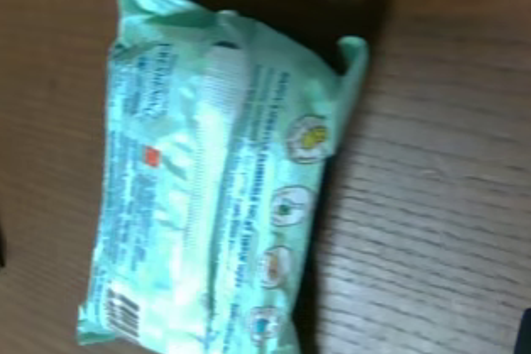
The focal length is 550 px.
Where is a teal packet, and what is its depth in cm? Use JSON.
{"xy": [229, 105], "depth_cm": 13.3}
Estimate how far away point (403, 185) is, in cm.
14.9
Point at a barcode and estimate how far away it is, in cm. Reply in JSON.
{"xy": [124, 310], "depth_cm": 16.7}
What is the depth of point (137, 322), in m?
0.165
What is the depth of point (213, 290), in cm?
15.1
